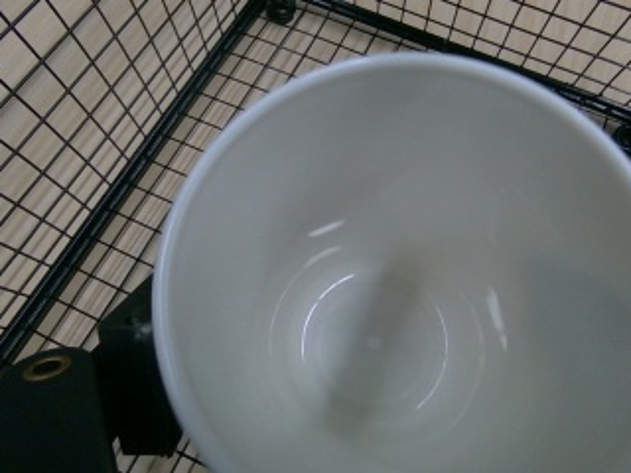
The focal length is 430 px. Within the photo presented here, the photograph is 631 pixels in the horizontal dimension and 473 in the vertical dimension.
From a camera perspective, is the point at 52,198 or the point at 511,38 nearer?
the point at 52,198

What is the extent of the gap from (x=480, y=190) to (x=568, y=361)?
1.36 inches

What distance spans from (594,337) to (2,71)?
259mm

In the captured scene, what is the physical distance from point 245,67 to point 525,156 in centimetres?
16.8

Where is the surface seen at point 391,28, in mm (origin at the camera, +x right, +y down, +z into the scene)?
(37, -102, 207)

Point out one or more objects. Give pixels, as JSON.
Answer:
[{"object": "white cup", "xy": [422, 267]}]

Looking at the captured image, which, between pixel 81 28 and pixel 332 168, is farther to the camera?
pixel 81 28

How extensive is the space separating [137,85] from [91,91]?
0.83 inches

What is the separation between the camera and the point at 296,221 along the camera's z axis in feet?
0.304

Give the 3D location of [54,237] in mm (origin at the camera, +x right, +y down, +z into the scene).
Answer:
(-105, 0, 180)

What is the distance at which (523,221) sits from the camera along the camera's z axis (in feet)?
0.253

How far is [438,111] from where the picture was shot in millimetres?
73

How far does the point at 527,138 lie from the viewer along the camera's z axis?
6.7cm

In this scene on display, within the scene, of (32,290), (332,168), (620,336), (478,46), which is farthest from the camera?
(478,46)

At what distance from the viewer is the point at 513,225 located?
80 mm

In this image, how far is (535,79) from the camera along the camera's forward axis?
0.199 metres

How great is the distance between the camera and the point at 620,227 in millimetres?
57

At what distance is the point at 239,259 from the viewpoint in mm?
80
